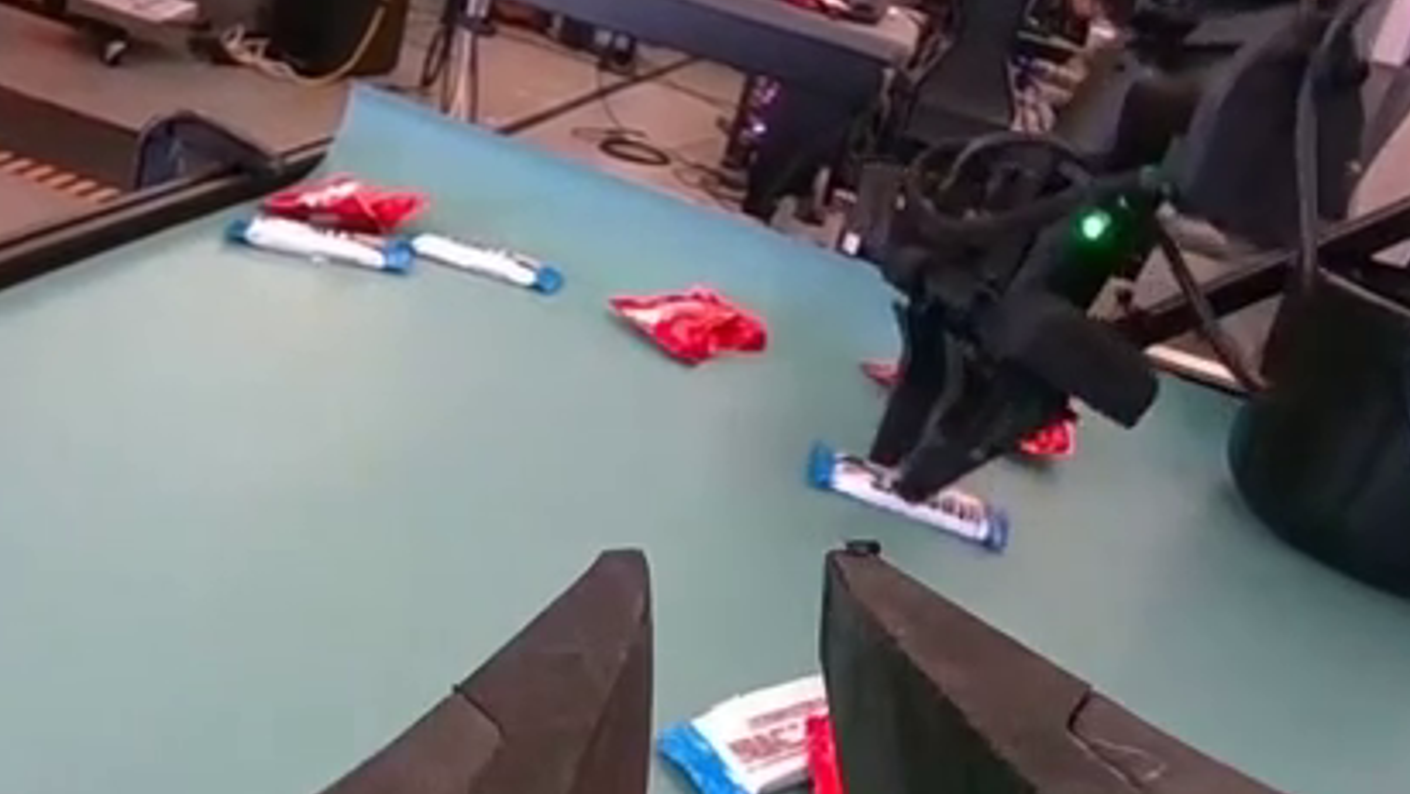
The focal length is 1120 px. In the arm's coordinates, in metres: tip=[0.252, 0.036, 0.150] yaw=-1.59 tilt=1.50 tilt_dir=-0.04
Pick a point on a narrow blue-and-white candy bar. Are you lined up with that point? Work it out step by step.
Narrow blue-and-white candy bar: pixel (847, 476)
Spot straight below the gripper: below the picture
Offset right in the picture: about 0.126 m
Offset up in the picture: about 0.358 m
Picture right, in the arm's axes = (cos(yaw), sin(yaw)) = (cos(-1.59), sin(-1.59)) = (-0.019, -1.000)
Picture up, in the arm's axes = (-sin(yaw), cos(yaw)) = (1.000, -0.019)
Move = offset right * picture right + offset up * picture up = 0.126 * (-0.019, -1.000) + 0.358 * (1.000, -0.019) = (0.356, -0.133) m
New position = tip + move = (0.252, 0.036) + (0.356, -0.133) = (0.608, -0.097) m
Length of the move = sqrt(0.356^2 + (-0.133)^2) = 0.380 m
Lined up (within 0.02 m)? 0.380 >= 0.02, so no
